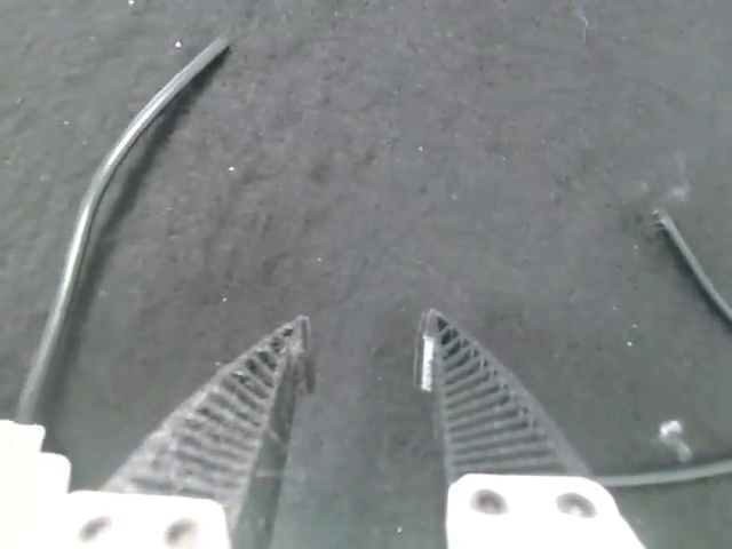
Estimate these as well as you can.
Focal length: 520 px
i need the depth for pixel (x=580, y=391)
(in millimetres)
150 millimetres
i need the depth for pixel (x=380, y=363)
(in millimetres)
152 millimetres
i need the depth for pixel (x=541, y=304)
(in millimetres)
154 millimetres
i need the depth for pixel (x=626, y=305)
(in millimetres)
154 millimetres
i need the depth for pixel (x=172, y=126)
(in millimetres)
164 millimetres
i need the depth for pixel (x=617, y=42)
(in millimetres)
168 millimetres
